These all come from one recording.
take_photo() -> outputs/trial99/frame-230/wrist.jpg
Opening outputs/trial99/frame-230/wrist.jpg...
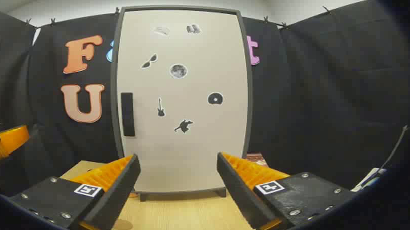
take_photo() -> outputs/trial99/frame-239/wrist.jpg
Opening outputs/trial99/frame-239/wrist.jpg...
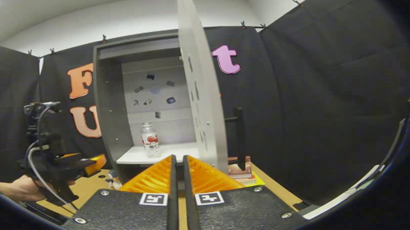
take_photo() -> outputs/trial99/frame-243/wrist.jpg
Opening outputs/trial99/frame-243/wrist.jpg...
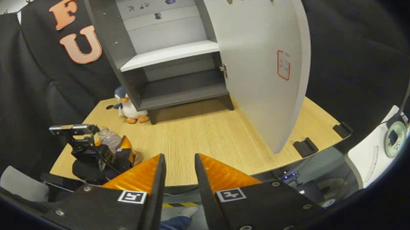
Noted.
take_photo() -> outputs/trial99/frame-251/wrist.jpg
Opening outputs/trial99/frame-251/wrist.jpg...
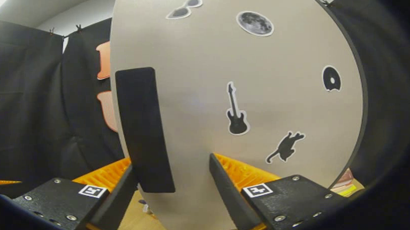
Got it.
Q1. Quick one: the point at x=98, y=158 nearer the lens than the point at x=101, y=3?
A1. yes

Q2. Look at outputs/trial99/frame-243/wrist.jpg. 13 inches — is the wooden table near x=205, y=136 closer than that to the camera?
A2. no

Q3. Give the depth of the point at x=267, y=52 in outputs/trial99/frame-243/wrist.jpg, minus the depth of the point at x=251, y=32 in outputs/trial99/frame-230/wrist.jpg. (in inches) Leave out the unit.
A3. -31.7

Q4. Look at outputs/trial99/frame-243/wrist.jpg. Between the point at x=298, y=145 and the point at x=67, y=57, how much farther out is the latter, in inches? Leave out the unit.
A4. 10.5

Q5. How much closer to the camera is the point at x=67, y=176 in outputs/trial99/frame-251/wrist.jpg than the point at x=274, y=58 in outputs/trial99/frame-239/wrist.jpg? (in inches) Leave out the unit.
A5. 18.4

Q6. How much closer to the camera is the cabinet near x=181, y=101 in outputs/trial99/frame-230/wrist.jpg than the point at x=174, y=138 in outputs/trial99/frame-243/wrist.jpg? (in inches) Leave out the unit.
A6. 8.0

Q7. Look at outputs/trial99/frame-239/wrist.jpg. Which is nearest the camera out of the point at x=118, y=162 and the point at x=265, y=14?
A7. point at x=118, y=162

